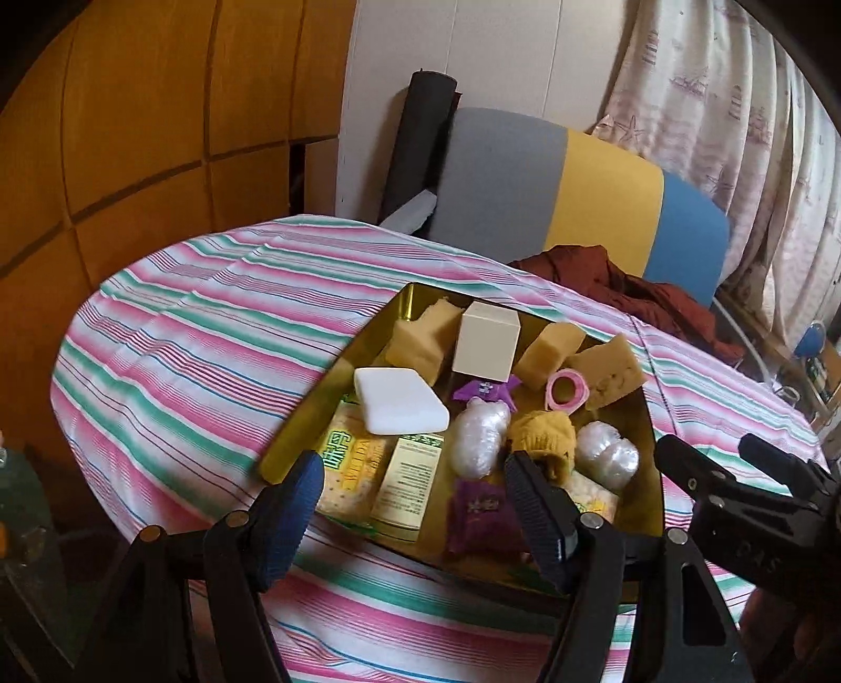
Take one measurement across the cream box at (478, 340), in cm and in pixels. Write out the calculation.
Physical span ≈ 5.0 cm
Edge pixels: (457, 336), (515, 349)
Apparent span = √((515 − 457)² + (349 − 336)²) = 59 px
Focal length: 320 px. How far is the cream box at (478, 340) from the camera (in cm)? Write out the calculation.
Distance from the camera = focal length × physical span / apparent span = 320 × 5.0 / 59 = 27.1 cm
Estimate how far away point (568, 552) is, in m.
0.07
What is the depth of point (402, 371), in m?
0.29
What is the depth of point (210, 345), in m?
0.31
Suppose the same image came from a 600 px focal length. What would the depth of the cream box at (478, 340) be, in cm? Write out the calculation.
Distance from the camera = focal length × physical span / apparent span = 600 × 5.0 / 59 = 50.8 cm
